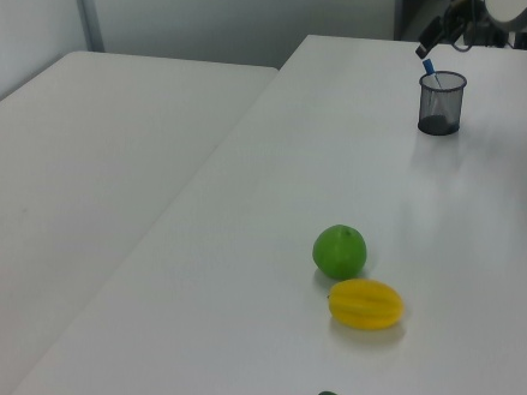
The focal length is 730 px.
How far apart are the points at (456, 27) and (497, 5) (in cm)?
22.3
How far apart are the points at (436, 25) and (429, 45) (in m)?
0.039
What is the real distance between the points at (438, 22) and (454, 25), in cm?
4.4
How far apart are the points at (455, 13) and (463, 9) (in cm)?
2.0
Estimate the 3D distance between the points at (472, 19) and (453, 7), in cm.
3.9
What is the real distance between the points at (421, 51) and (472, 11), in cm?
12.5
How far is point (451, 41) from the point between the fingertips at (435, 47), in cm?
4.2
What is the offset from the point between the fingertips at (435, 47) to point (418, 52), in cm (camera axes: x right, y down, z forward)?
-3.9, 1.8, -3.5
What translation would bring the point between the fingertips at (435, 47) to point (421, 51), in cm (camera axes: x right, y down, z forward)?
-3.4, 1.8, -4.4
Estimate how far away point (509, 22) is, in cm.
109.0
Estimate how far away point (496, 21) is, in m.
1.106
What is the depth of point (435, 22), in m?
1.279
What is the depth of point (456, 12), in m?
1.273
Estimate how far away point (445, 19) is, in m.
1.287
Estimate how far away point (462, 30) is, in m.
1.385
